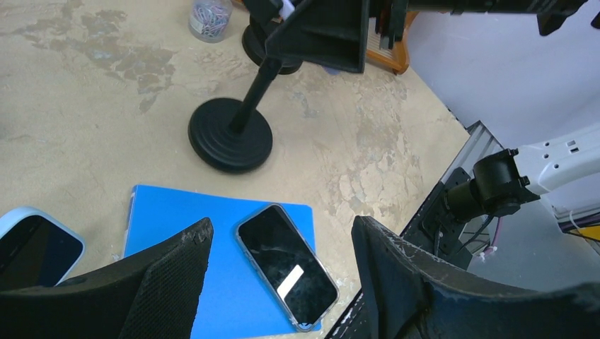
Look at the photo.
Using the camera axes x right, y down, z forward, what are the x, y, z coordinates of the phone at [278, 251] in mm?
(-32, 97, 376)
